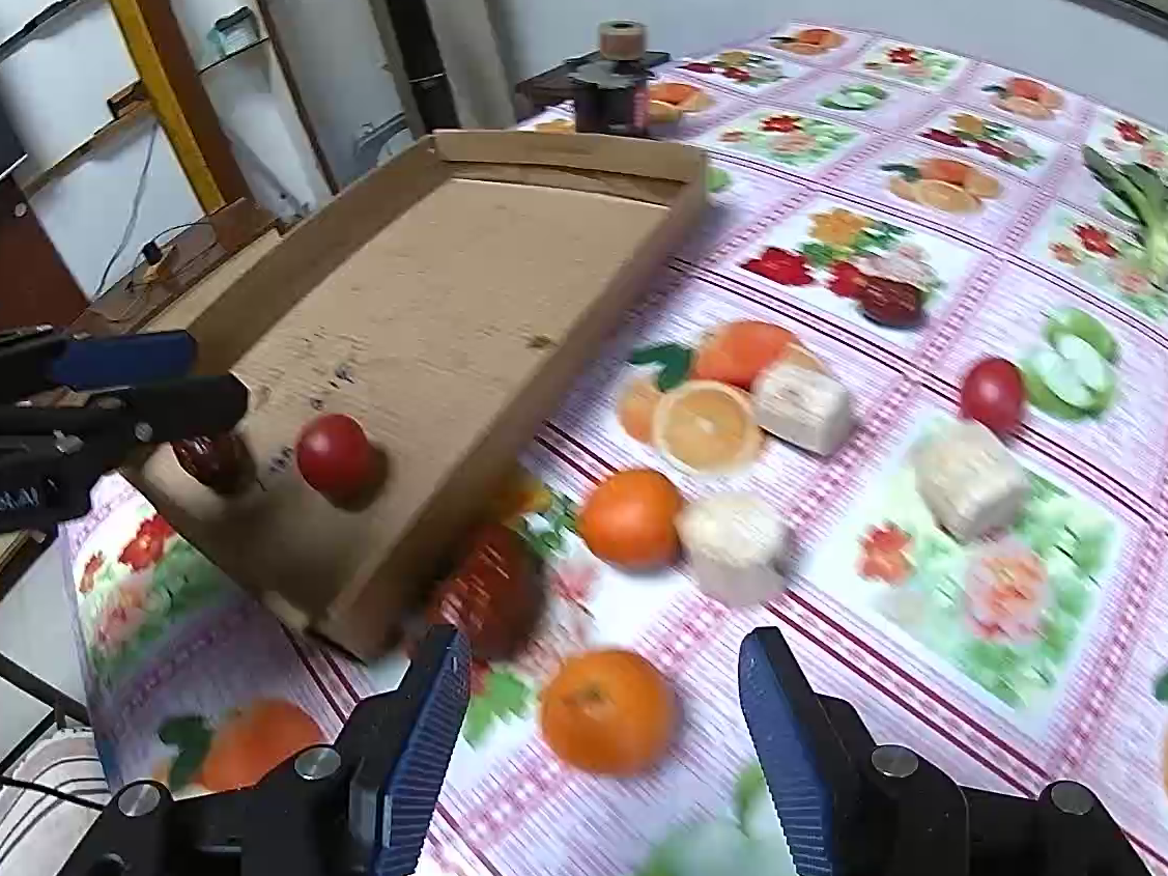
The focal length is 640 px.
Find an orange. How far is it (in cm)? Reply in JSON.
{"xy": [607, 711], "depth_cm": 15.2}
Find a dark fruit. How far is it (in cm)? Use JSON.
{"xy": [211, 459], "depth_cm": 23.9}
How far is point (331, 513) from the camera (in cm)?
23.6
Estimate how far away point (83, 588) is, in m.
0.231
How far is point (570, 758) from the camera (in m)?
0.155
